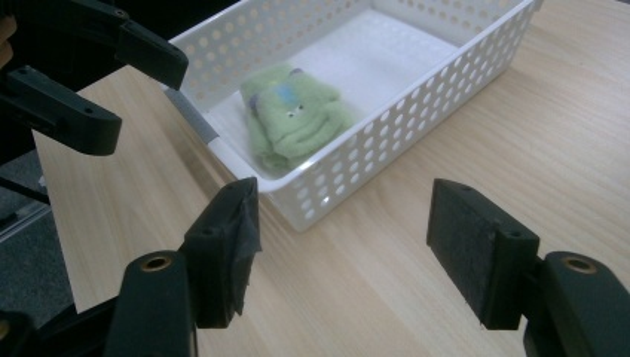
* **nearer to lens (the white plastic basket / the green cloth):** the green cloth
